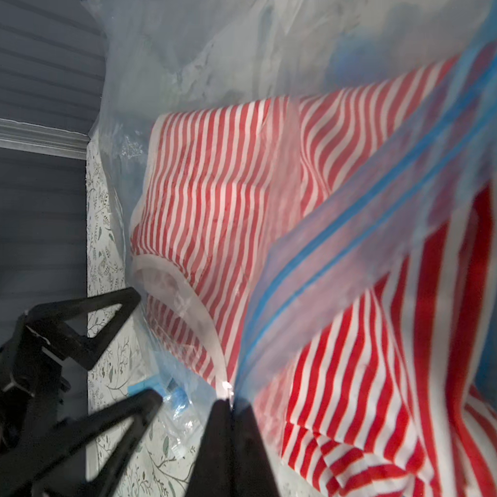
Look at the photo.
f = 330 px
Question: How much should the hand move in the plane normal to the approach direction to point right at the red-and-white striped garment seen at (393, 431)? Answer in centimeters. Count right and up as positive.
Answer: (6.7, -4.6)

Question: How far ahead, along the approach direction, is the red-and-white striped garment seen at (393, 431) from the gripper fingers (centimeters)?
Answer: 2.8

